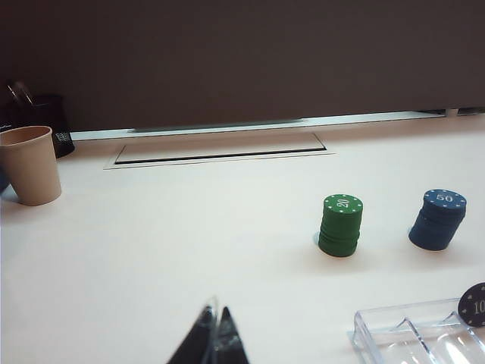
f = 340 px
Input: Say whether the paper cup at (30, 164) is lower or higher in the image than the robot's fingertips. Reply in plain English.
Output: The paper cup at (30, 164) is higher in the image.
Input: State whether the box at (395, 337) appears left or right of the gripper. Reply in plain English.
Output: The box at (395, 337) lies to the gripper's right.
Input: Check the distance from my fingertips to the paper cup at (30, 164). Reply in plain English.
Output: Distance from the claw tips to the paper cup at (30, 164) is estimated at 44.0 cm.
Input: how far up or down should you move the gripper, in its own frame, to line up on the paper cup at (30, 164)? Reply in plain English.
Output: The up/down move of the end effector in its own frame that lines it up with the paper cup at (30, 164) is 11.2 cm down.
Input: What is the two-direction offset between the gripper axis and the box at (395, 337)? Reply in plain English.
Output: Aligning the claw with the box at (395, 337) in the end effector's frame takes 12.1 cm right and 15.4 cm down.
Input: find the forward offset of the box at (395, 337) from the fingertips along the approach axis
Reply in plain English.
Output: Along where the gripper points, the separation between its tips and the box at (395, 337) is 11.2 cm.
